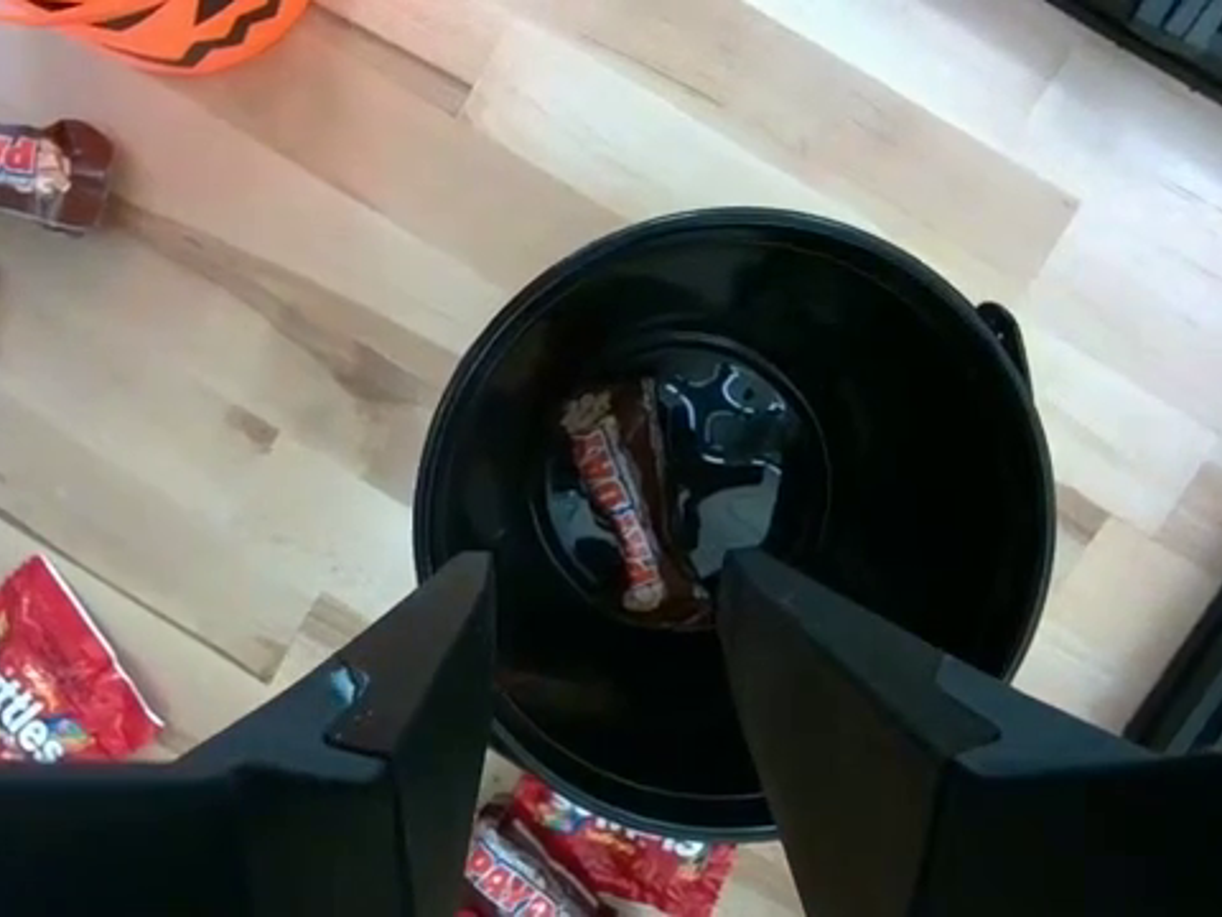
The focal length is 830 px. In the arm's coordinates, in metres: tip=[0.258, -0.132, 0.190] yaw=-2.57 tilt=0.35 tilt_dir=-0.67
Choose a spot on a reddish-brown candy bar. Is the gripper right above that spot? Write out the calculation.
Reddish-brown candy bar: at (609, 419)
Where the gripper would land: (645, 495)
Gap right in the picture ≈ -0.013 m
Gap up in the picture ≈ 0.026 m
Picture right, in the arm's axes = (cos(yaw), sin(yaw)) = (cos(-2.57), sin(-2.57)) = (-0.841, -0.541)
Picture up, in the arm's axes = (-sin(yaw), cos(yaw)) = (0.541, -0.841)
Move = gap right × picture right + gap up × picture up = -0.013 × (-0.841, -0.541) + 0.026 × (0.541, -0.841) = (0.025, -0.015) m
Goal = tip + move = (0.258, -0.132) + (0.025, -0.015) = (0.283, -0.147) m
Length of the move = √(0.025² + (-0.015)²) = 0.029 m
Lined up (within 0.02 m)? 0.029 ≥ 0.02, so no
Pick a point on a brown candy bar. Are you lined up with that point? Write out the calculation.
Brown candy bar: at (21, 169)
Where the gripper would land: (645, 495)
Gap right in the picture ≈ -0.217 m
Gap up in the picture ≈ 0.113 m
Picture right, in the arm's axes = (cos(yaw), sin(yaw)) = (cos(-2.57), sin(-2.57)) = (-0.841, -0.541)
Picture up, in the arm's axes = (-sin(yaw), cos(yaw)) = (0.541, -0.841)
Move = gap right × picture right + gap up × picture up = -0.217 × (-0.841, -0.541) + 0.113 × (0.541, -0.841) = (0.244, 0.022) m
Goal = tip + move = (0.258, -0.132) + (0.244, 0.022) = (0.502, -0.110) m
Length of the move = √(0.244² + 0.022²) = 0.245 m
Lined up (within 0.02 m)? 0.245 ≥ 0.02, so no
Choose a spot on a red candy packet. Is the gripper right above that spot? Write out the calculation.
Red candy packet: at (31, 686)
Where the gripper would land: (645, 495)
Gap right in the picture ≈ -0.228 m
Gap up in the picture ≈ -0.073 m
Picture right, in the arm's axes = (cos(yaw), sin(yaw)) = (cos(-2.57), sin(-2.57)) = (-0.841, -0.541)
Picture up, in the arm's axes = (-sin(yaw), cos(yaw)) = (0.541, -0.841)
Move = gap right × picture right + gap up × picture up = -0.228 × (-0.841, -0.541) + (-0.073) × (0.541, -0.841) = (0.152, 0.185) m
Goal = tip + move = (0.258, -0.132) + (0.152, 0.185) = (0.410, 0.053) m
Length of the move = √(0.152² + 0.185²) = 0.239 m
Lined up (within 0.02 m)? 0.239 ≥ 0.02, so no
